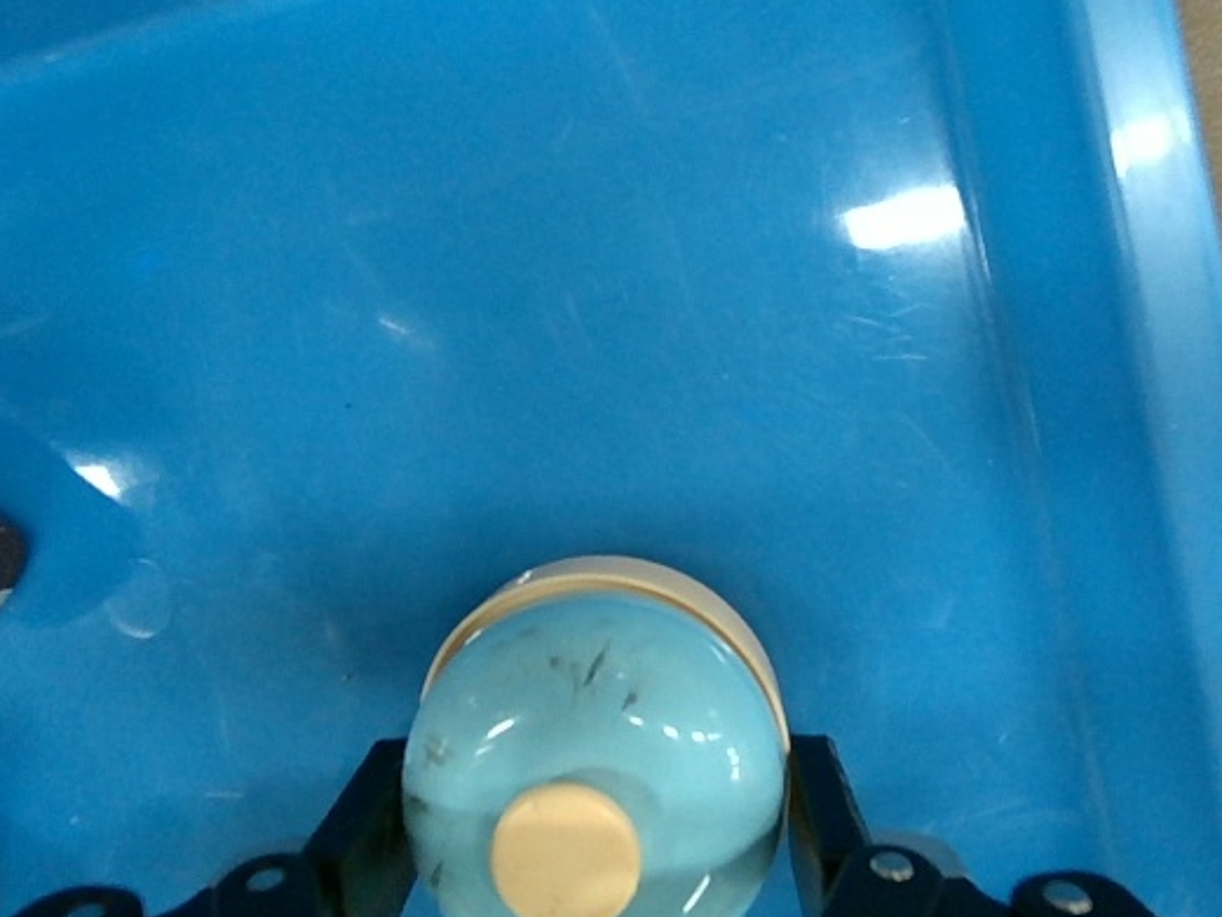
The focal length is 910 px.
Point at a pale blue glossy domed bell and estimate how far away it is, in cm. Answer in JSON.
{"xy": [596, 756], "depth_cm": 11.8}
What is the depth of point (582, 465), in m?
0.167
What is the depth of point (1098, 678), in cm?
15.1
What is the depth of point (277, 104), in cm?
17.0
